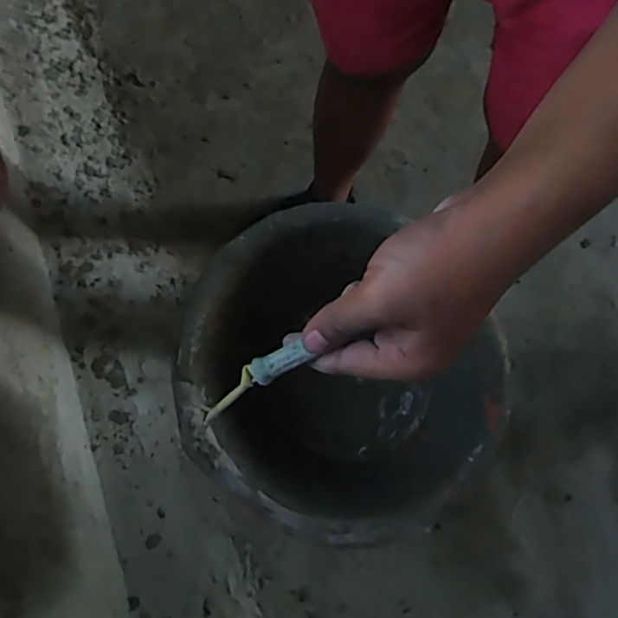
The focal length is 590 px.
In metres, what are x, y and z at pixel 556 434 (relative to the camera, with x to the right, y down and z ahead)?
(0.454, 0.231, 1.092)

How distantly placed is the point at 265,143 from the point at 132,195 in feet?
0.965

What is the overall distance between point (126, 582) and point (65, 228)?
2.107ft

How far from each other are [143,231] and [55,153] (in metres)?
0.228

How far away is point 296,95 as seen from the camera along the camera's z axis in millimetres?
1270

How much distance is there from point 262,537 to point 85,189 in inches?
29.28

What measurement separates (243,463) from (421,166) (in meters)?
0.892

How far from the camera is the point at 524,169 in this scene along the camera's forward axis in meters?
0.275

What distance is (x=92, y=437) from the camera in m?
1.022

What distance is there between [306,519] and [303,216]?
0.268 meters

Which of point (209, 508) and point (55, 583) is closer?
point (55, 583)

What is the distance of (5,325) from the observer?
827 mm

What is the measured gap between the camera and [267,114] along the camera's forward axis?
1.259 metres

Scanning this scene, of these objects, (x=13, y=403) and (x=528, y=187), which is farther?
(x=13, y=403)

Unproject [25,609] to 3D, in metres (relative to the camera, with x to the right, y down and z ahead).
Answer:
(-0.297, 0.316, 0.623)

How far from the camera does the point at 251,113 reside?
1256 millimetres

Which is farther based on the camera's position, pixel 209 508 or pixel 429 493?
pixel 209 508

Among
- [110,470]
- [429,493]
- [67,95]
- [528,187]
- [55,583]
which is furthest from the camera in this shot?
[67,95]

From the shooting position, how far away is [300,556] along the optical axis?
1051mm

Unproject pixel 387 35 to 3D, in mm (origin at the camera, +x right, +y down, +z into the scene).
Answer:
(90, -315, 683)

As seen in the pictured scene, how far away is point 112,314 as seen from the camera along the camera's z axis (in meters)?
1.106

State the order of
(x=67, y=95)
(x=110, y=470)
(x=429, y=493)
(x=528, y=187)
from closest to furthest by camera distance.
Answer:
(x=528, y=187) → (x=429, y=493) → (x=110, y=470) → (x=67, y=95)

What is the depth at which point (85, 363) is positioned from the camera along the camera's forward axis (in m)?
1.054
